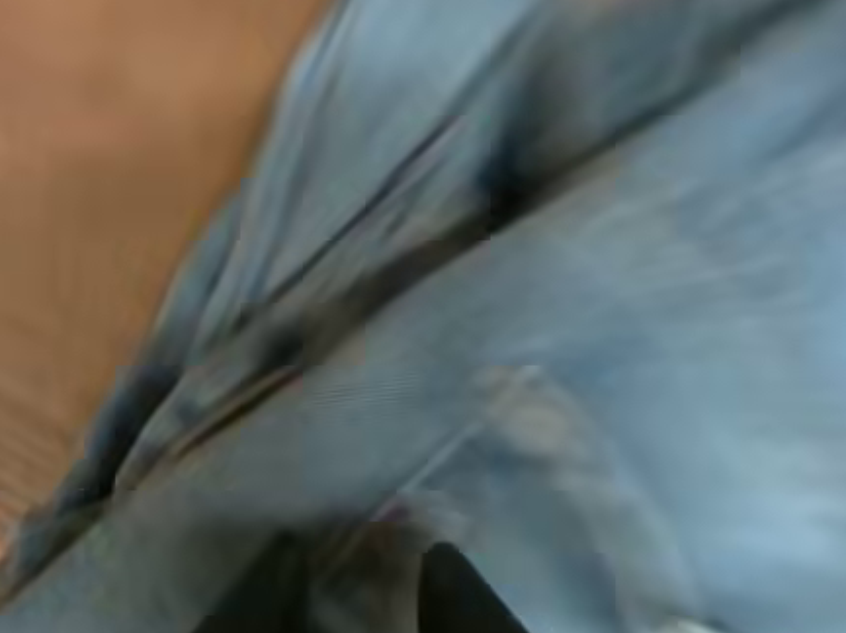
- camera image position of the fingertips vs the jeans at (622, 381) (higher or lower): Lower
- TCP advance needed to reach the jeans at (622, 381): 9 centimeters
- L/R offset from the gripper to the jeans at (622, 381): Right 7 centimeters
